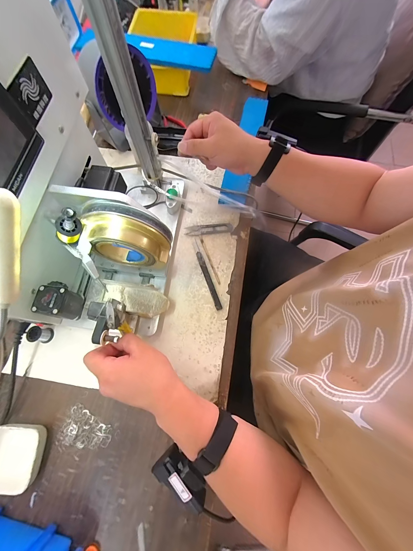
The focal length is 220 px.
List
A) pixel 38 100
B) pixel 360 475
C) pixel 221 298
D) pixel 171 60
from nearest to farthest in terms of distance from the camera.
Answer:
1. pixel 360 475
2. pixel 38 100
3. pixel 221 298
4. pixel 171 60

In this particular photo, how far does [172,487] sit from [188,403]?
4.13 inches

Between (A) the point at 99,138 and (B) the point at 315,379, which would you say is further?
(A) the point at 99,138

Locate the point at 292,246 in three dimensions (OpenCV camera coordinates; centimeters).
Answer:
(22.7, -7.5, 58.3)

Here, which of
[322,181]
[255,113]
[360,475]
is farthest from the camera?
[255,113]

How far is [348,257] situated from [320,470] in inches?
11.67

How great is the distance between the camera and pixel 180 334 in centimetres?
41.6

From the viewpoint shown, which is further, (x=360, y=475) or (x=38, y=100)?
(x=38, y=100)

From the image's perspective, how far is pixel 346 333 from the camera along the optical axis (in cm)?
26.9

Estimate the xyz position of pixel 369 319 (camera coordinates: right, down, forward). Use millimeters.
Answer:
(183, 49, 248)

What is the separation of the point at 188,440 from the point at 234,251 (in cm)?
32.9

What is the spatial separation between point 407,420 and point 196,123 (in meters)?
0.438

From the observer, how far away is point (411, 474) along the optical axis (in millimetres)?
153

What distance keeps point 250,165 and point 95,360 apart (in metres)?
0.383

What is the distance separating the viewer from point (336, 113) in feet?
2.353

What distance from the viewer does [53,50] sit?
0.293 meters

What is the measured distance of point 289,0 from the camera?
1.540ft

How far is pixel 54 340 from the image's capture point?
1.343ft

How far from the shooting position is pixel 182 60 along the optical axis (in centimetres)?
52.0

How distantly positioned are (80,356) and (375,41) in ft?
3.573

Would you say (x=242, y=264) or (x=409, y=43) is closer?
(x=242, y=264)

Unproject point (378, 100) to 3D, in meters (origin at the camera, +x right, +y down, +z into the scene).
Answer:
(0.588, -0.596, 0.752)

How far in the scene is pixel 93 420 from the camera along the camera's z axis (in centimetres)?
37.1
